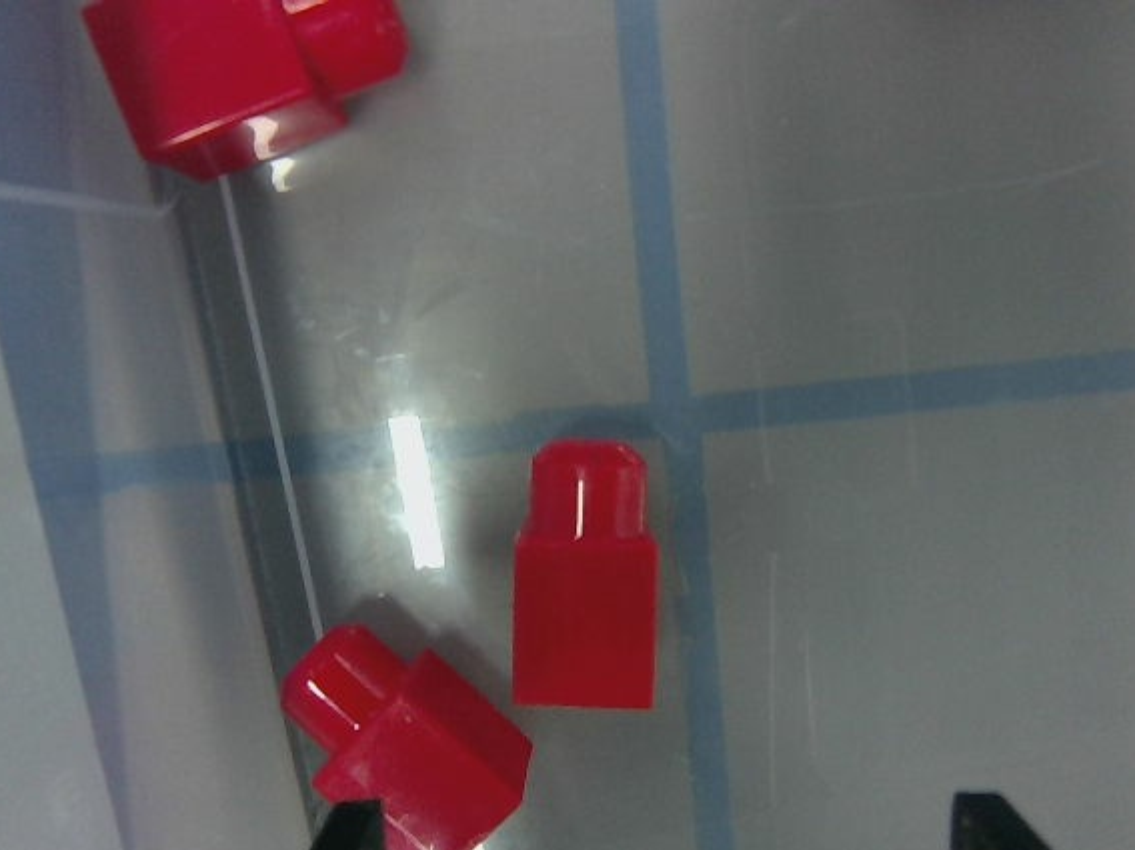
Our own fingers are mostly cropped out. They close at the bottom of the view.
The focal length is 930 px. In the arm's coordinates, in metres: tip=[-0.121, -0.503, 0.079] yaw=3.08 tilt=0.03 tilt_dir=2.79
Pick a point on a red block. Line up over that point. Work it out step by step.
Red block: at (587, 559)
Going straight down, the gripper lands at: (642, 722)
Error right in the image ≈ -0.011 m
Error up in the image ≈ 0.036 m
Image right, in the arm's axes = (cos(yaw), sin(yaw)) = (cos(3.08), sin(3.08)) = (-0.998, 0.062)
Image up, in the arm's axes = (-sin(yaw), cos(yaw)) = (-0.062, -0.998)
Move = error right · image right + error up · image up = -0.011 · (-0.998, 0.062) + 0.036 · (-0.062, -0.998) = (0.009, -0.037) m
Target = tip + move = (-0.121, -0.503) + (0.009, -0.037) = (-0.112, -0.540) m
Length of the move = √(0.009² + (-0.037)²) = 0.038 m
Lined up to begin with (within 0.02 m)? 0.038 ≥ 0.02, so no
